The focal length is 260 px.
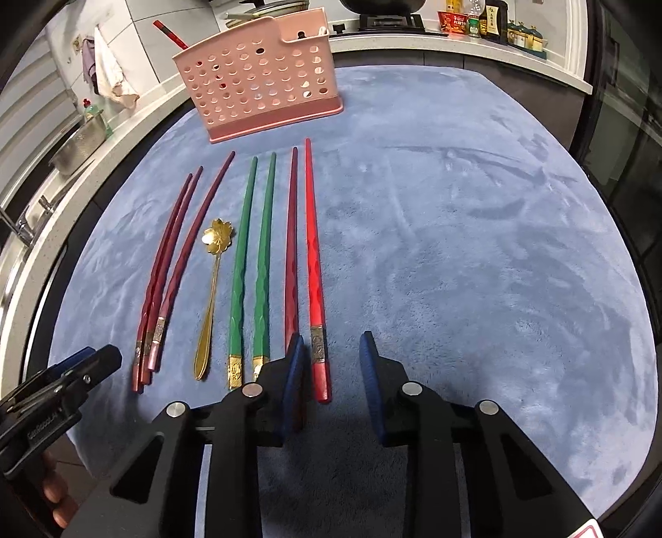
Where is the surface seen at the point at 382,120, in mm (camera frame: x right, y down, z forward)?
(55, -174, 240)

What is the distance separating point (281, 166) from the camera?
0.22m

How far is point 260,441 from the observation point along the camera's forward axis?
0.06 metres

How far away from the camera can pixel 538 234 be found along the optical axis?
13.8cm

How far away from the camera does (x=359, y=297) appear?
141 mm

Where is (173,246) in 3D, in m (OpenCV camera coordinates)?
(-0.139, -0.028, 0.192)

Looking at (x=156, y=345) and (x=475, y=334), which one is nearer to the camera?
(x=475, y=334)

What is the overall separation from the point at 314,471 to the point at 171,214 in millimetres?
251

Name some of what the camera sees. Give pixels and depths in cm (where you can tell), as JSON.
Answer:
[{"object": "hand towel", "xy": [110, 70]}, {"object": "pink perforated holder", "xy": [260, 78], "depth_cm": 21.5}, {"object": "stove", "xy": [389, 20]}, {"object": "blue cloth", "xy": [455, 248], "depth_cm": 14.5}, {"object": "gold flower spoon", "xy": [213, 285], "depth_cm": 16.5}, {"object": "bright red chopstick", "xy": [315, 282], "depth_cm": 14.7}]

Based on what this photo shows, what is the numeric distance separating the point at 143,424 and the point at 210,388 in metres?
0.07

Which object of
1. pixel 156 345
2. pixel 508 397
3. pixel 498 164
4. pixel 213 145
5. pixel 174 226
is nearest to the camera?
pixel 508 397

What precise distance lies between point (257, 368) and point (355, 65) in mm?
748

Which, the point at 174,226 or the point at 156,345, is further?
the point at 174,226

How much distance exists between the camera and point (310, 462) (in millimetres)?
100

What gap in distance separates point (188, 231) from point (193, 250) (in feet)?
0.09

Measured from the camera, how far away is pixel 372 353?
3.90 inches

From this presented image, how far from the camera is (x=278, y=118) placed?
264 mm

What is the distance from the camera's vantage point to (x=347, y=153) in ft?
0.70
